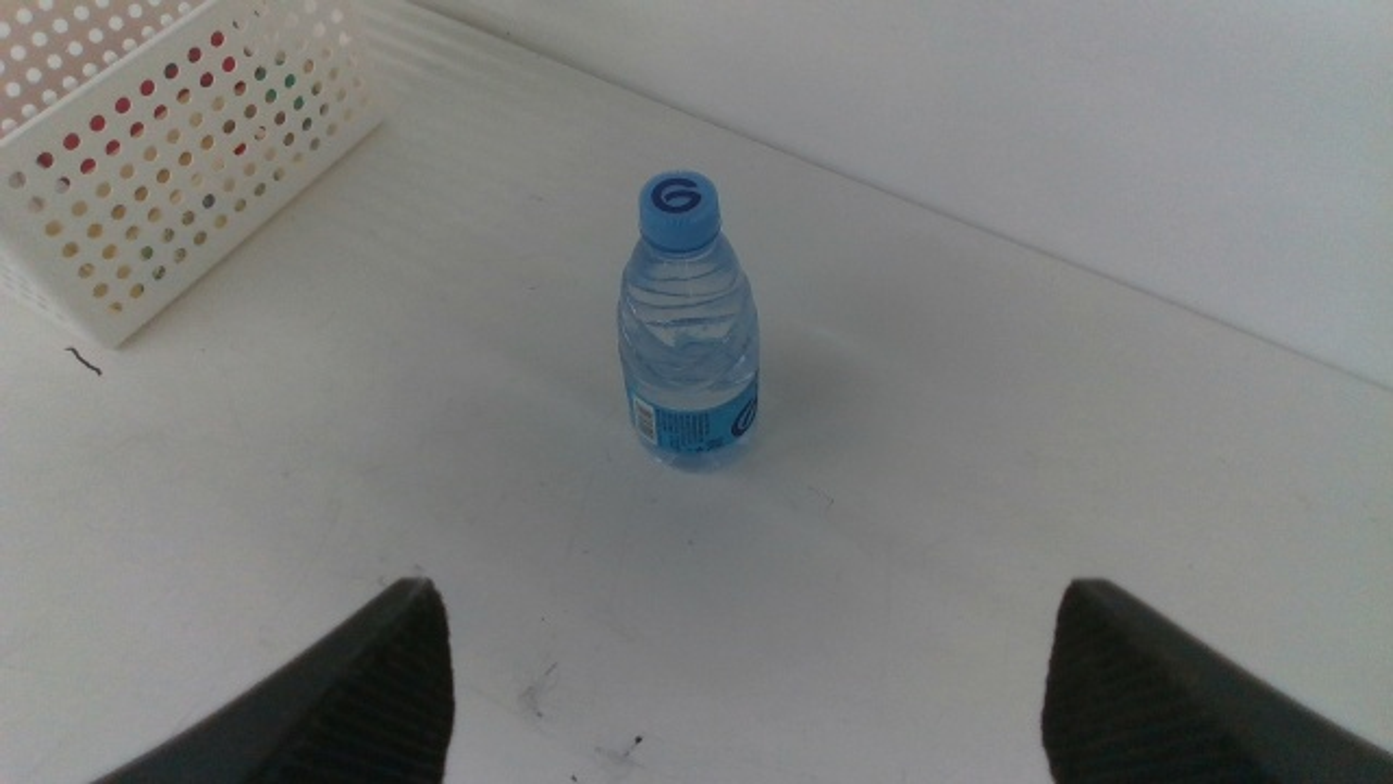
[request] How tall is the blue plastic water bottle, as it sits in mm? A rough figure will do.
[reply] 166
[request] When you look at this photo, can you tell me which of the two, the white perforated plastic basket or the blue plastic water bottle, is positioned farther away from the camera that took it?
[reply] white perforated plastic basket
